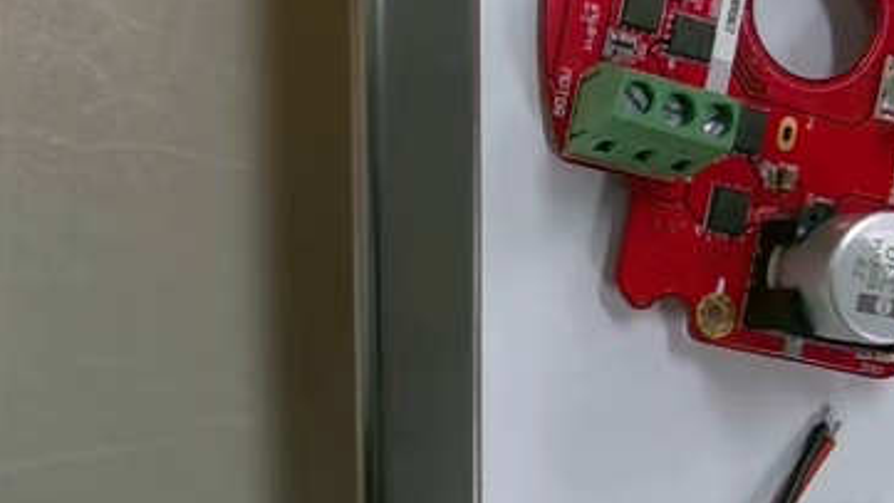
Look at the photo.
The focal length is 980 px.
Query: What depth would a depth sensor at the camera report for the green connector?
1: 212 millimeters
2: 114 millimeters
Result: 2
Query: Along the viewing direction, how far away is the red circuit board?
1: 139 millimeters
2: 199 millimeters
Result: 1
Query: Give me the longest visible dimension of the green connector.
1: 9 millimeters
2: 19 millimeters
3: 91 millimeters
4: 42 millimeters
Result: 2
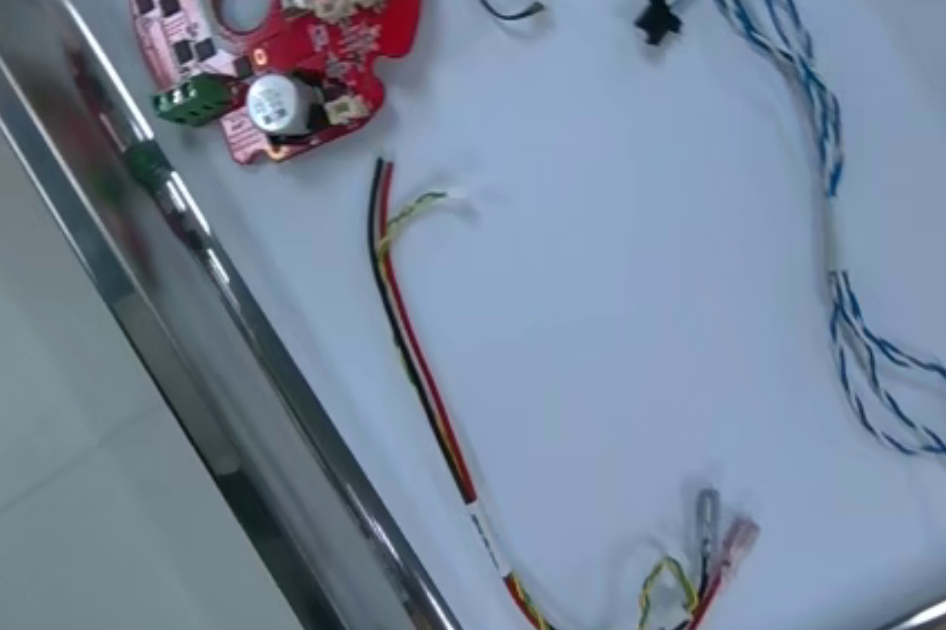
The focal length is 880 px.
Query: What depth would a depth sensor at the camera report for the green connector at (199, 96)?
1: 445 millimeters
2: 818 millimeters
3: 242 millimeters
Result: 3
